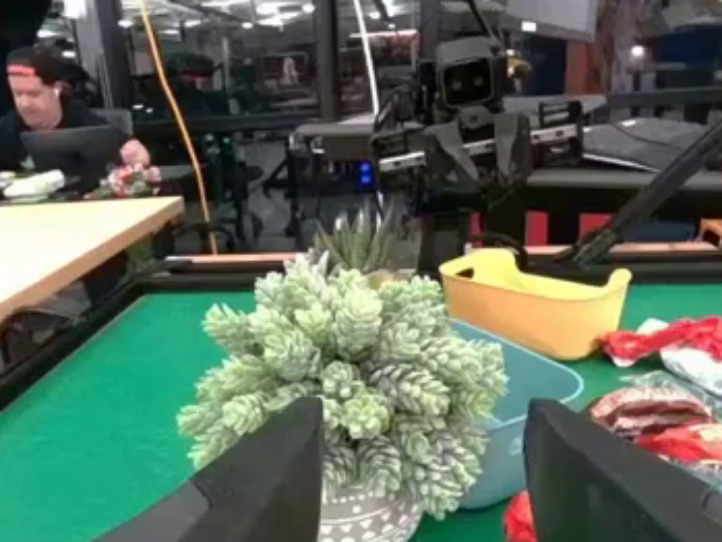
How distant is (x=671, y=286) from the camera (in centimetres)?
70.1

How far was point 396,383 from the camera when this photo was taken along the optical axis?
0.287m

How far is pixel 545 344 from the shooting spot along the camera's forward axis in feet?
1.814

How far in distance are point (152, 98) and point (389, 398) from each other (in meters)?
3.066

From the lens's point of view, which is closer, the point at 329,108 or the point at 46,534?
the point at 46,534

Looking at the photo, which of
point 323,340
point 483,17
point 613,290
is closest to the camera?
point 323,340

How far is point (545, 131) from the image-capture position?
59.1cm

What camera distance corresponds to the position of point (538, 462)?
0.095m

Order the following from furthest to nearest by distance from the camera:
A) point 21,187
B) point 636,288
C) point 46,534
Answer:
point 21,187 > point 636,288 > point 46,534

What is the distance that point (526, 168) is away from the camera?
581mm

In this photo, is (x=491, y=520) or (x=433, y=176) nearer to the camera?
(x=491, y=520)

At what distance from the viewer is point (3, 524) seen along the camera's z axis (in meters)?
0.361

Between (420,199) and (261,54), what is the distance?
262.7 centimetres

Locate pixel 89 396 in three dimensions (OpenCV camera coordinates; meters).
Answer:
(-0.211, 0.097, 0.509)

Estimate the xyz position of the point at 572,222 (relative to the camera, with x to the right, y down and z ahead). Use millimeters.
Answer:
(341, -78, 1101)

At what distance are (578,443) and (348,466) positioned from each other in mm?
206

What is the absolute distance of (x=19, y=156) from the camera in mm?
2346

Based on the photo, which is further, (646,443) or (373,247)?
(373,247)

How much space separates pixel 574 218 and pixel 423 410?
2.882ft

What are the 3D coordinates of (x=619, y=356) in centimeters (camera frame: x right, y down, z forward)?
(20.6, 6.9, 53.5)

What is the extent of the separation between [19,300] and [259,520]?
2.544 ft

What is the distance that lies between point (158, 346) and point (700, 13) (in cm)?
324.5

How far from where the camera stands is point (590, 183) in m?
1.040
